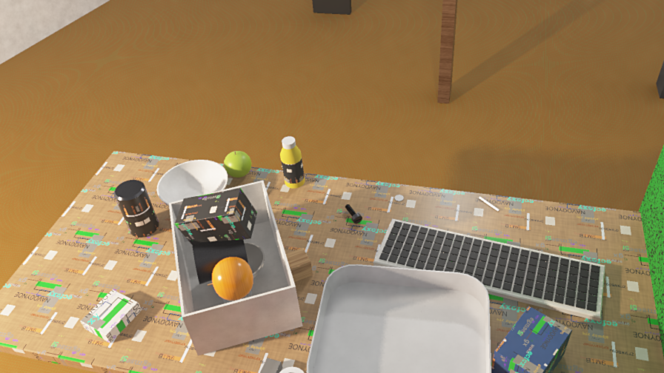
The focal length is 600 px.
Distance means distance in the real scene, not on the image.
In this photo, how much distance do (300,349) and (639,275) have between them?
0.671 meters

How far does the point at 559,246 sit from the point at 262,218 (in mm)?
633

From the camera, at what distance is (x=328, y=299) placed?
1172 millimetres

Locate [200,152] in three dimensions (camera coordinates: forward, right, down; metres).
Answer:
(2.782, -0.611, -0.157)

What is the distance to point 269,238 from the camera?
1.305m

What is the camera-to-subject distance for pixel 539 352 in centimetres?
96.9

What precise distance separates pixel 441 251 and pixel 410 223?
0.100 metres

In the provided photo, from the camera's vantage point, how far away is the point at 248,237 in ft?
3.779

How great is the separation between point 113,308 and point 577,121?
2.279 metres

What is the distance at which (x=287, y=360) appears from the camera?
1.083 metres

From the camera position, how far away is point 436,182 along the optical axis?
2.511 meters

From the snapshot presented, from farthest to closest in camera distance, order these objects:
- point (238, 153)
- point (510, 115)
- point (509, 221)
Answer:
point (510, 115) → point (238, 153) → point (509, 221)

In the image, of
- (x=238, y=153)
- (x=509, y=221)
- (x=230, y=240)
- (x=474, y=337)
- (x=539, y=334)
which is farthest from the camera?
(x=238, y=153)

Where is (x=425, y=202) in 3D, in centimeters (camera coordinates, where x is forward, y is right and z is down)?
(135.6, 21.2, 3.6)

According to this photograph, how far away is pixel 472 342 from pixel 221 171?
2.298 feet

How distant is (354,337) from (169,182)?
61.0 cm

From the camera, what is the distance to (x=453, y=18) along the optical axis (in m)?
2.617

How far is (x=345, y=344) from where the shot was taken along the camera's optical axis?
1094 mm

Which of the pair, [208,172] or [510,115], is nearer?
[208,172]

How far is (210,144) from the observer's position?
282.2cm

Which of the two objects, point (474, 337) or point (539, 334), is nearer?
point (539, 334)

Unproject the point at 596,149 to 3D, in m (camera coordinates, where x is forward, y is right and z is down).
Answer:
(2.587, 1.145, -0.159)

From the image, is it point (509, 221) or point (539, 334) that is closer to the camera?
point (539, 334)
